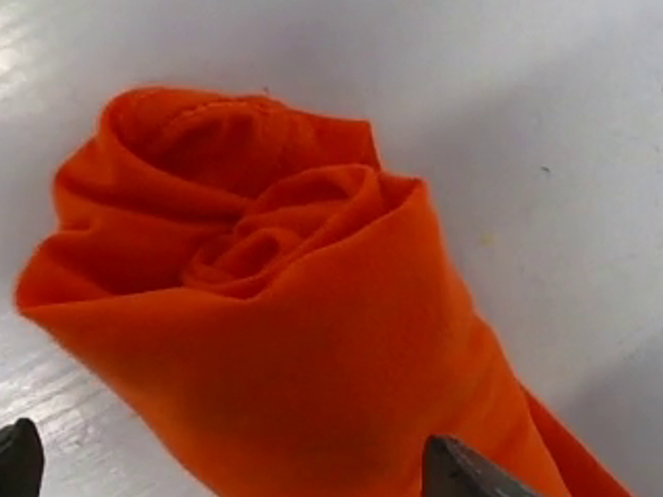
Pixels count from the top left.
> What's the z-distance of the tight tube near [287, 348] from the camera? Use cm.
approximately 15.6 cm
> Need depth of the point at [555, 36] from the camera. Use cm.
approximately 20.7 cm
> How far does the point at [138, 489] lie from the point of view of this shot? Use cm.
approximately 20.5 cm
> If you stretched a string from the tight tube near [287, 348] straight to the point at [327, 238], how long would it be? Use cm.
approximately 2.3 cm
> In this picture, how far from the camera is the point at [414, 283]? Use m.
approximately 0.165 m
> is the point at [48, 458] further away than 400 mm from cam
no
